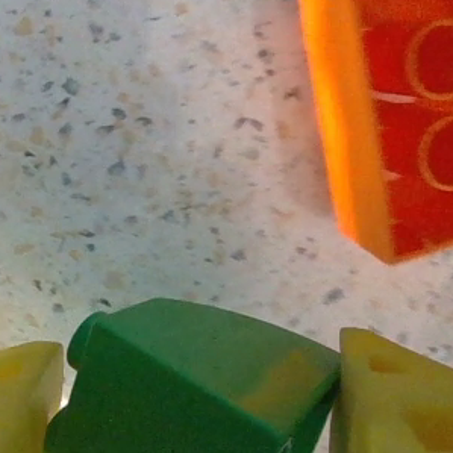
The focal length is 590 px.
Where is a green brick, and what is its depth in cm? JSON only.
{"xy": [181, 411], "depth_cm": 7.2}
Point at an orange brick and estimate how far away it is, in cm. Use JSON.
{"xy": [431, 100], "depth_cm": 9.7}
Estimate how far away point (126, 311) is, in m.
0.086
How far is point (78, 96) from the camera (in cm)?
10.7
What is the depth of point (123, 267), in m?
0.115
